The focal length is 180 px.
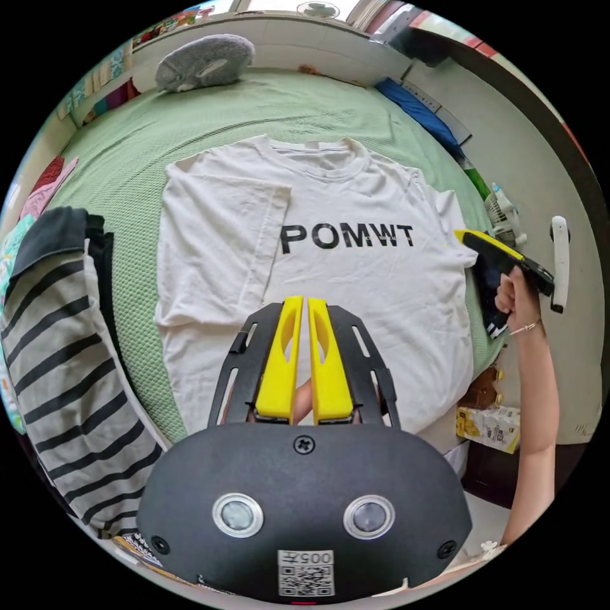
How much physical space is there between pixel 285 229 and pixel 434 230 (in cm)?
31.5

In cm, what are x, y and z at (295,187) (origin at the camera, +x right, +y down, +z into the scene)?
(-1.9, -19.5, 24.7)

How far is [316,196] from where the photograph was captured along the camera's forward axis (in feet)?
0.833

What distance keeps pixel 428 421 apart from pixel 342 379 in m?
0.354

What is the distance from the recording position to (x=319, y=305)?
0.379 ft

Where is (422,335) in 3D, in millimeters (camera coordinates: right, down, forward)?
(195, 45, 265)

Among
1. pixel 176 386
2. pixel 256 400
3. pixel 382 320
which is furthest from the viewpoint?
pixel 382 320

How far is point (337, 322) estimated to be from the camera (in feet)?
0.331

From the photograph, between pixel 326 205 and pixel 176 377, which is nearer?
pixel 176 377

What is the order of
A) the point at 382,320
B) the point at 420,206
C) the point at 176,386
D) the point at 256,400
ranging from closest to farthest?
the point at 256,400
the point at 176,386
the point at 382,320
the point at 420,206

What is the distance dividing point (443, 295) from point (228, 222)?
38.7cm

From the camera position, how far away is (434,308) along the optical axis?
0.908ft

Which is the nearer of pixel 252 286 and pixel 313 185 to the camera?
pixel 252 286

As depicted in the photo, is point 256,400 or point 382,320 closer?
point 256,400

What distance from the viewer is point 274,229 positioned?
9.05 inches

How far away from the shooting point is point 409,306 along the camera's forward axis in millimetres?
265

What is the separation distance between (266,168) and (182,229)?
17.0 centimetres

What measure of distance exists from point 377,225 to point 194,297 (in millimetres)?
294

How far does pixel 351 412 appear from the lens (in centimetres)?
6.4

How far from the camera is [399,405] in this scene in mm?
243

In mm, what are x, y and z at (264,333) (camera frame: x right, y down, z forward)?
(-23, 12, 92)

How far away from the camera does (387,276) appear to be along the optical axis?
26.2 centimetres

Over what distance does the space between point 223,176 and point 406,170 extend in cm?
41.6
